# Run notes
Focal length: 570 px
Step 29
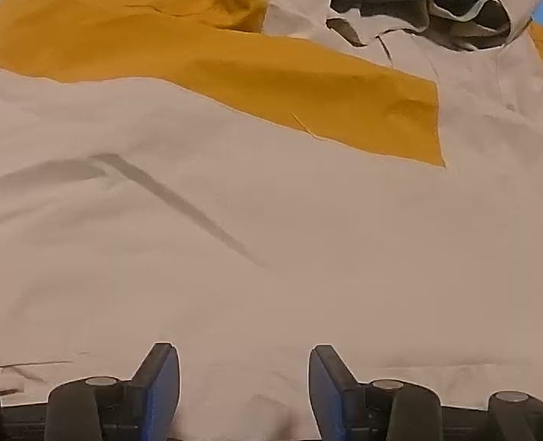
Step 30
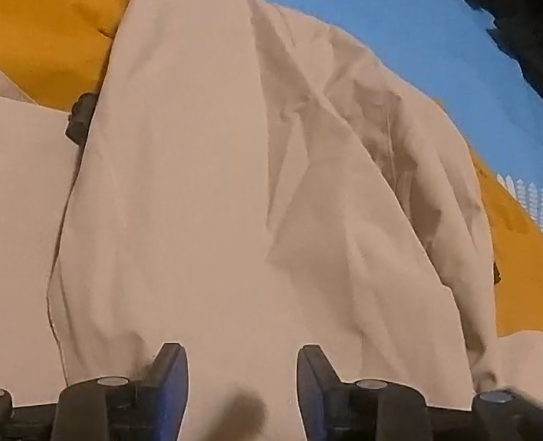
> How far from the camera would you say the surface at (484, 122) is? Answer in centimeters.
Close to 56 cm.
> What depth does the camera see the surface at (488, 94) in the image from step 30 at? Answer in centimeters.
About 62 cm.
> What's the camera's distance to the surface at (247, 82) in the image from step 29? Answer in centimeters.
I'd say 31 cm.
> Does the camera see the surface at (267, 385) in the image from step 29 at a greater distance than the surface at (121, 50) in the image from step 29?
no
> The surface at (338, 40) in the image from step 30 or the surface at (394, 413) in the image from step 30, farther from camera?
Probably the surface at (338, 40) in the image from step 30.
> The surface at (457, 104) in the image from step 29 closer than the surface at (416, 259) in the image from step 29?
no
